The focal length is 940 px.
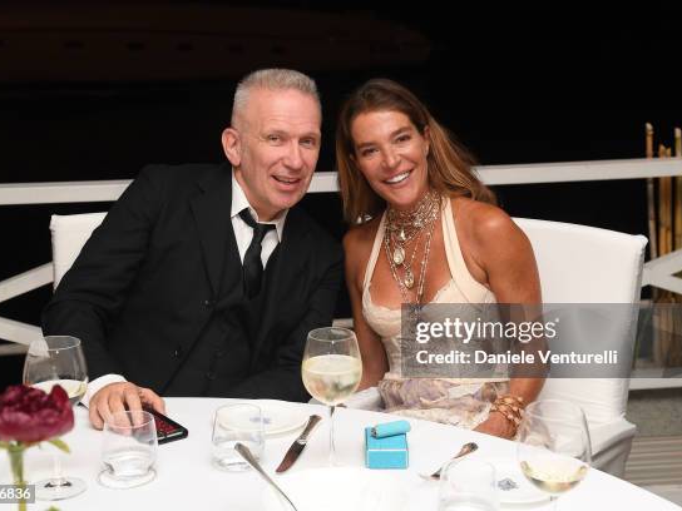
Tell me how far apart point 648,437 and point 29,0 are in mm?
4597

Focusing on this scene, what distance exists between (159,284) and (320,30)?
13.0 feet

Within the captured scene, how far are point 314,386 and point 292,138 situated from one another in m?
0.93

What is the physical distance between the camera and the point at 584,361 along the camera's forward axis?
7.36ft

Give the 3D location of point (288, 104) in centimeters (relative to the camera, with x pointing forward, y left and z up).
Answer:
(227, 13, 36)

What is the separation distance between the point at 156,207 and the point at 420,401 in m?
0.83

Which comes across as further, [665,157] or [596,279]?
[665,157]

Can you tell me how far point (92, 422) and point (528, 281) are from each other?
116 cm

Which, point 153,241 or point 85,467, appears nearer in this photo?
point 85,467

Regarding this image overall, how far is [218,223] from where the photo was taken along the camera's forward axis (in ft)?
7.78

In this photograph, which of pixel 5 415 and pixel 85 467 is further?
pixel 85 467

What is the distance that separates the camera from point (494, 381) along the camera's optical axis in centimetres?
239

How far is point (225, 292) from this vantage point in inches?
92.5

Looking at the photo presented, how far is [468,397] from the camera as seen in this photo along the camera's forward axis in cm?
233

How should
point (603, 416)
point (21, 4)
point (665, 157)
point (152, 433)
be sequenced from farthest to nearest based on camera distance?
1. point (21, 4)
2. point (665, 157)
3. point (603, 416)
4. point (152, 433)

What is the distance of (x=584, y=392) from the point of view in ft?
7.32

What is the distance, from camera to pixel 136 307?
2427 millimetres

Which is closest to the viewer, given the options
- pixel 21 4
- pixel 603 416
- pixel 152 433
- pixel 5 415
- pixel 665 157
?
pixel 5 415

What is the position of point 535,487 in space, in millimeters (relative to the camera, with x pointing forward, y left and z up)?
(1212, -251, -299)

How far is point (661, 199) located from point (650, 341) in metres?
0.65

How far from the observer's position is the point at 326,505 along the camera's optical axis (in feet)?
4.24

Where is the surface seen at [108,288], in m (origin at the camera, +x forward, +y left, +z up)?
(2.34, 0.58, -0.08)

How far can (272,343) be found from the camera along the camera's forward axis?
240 centimetres
